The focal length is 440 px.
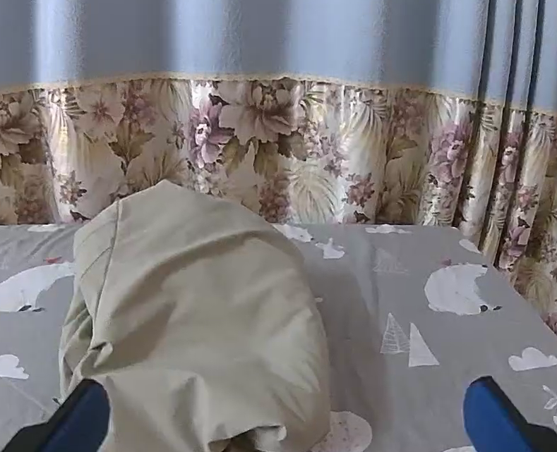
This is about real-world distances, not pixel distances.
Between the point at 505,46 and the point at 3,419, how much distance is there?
87.8 cm

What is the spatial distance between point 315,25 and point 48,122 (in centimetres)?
49.4

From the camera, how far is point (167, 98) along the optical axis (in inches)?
29.74

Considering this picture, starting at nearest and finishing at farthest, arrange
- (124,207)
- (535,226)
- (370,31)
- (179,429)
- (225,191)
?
1. (179,429)
2. (124,207)
3. (370,31)
4. (225,191)
5. (535,226)

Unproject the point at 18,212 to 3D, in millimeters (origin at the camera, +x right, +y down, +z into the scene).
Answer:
(-518, -33, 758)

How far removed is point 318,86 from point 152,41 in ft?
0.99

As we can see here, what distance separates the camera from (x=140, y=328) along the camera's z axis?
1.039 ft

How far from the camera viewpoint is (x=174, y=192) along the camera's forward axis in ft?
1.37

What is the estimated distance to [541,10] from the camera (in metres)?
0.63

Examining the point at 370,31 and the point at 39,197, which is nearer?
the point at 370,31

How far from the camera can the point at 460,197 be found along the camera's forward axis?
2.546 feet

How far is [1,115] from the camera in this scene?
2.196ft

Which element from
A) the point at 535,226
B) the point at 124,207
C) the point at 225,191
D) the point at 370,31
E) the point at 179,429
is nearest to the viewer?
the point at 179,429

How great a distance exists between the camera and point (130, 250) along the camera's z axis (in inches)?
14.28

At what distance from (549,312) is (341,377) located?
27.14 inches

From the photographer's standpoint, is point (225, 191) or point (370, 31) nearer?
point (370, 31)

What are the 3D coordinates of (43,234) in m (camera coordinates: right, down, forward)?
(-0.401, 0.010, 0.666)

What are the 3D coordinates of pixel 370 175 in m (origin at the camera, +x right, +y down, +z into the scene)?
(0.158, -0.087, 0.734)

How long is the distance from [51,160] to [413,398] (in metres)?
0.68

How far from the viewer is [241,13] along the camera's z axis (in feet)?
2.14

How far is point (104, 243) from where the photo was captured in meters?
0.37

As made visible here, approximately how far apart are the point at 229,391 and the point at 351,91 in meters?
0.55

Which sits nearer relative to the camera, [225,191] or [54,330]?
[54,330]
